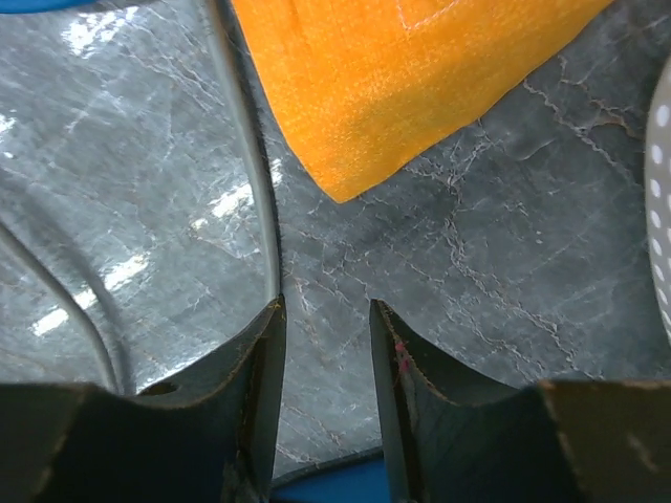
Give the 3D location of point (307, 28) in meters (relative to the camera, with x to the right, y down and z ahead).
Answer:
(-0.007, -0.062, 0.112)

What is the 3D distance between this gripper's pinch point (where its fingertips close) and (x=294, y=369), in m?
0.063

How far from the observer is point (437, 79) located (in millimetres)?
113

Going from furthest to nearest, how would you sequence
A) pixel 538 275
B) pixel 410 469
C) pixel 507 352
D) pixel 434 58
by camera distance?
pixel 507 352, pixel 538 275, pixel 434 58, pixel 410 469

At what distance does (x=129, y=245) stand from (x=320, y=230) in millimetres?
79

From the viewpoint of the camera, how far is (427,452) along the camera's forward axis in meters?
0.063

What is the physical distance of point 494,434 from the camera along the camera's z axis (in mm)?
44

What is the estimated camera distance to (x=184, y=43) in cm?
12.7

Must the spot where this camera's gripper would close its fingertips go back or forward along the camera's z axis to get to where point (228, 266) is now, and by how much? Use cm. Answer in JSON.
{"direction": "forward", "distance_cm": 2.0}

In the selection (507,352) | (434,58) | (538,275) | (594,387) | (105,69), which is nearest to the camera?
(594,387)

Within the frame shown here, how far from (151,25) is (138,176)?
0.052m

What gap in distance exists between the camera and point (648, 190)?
13.2 cm

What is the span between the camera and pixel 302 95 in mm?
122

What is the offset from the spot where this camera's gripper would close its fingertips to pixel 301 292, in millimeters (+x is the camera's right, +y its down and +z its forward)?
(-12, -4, 25)

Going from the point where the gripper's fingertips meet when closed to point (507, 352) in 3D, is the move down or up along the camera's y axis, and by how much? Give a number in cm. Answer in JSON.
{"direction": "down", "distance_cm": 2.5}

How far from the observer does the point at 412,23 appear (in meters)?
0.105

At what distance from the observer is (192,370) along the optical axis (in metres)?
0.085

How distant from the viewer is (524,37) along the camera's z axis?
0.105 meters

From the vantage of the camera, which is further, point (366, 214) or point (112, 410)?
point (366, 214)

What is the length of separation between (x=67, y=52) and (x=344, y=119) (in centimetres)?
9.2

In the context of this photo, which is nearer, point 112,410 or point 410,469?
point 112,410

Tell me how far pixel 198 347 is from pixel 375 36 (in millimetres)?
153

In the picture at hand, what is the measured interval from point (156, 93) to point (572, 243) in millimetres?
160

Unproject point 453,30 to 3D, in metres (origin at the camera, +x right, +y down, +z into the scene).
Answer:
(0.031, -0.057, 0.104)

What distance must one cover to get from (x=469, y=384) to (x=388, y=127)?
0.264ft

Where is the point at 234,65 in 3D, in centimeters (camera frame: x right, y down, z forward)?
(-3.2, -5.9, 12.9)
